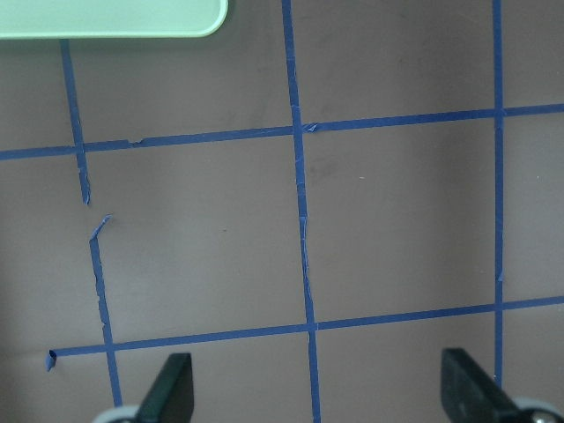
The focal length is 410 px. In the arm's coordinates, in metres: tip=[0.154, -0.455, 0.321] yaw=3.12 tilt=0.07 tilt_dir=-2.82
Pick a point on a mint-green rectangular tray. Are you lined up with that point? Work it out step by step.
Mint-green rectangular tray: at (106, 18)
Where the gripper would land: (279, 239)
Gap right in the picture: about -0.179 m
Gap up in the picture: about 0.245 m
Picture right, in the arm's axes = (cos(yaw), sin(yaw)) = (cos(3.12), sin(3.12)) = (-1.000, 0.022)
Picture up, in the arm's axes = (-sin(yaw), cos(yaw)) = (-0.022, -1.000)
Move = gap right * picture right + gap up * picture up = -0.179 * (-1.000, 0.022) + 0.245 * (-0.022, -1.000) = (0.174, -0.249) m
Goal = tip + move = (0.154, -0.455) + (0.174, -0.249) = (0.328, -0.704) m
Distance to move = sqrt(0.174^2 + (-0.249)^2) = 0.304 m
Lined up (within 0.02 m)? 0.304 >= 0.02, so no
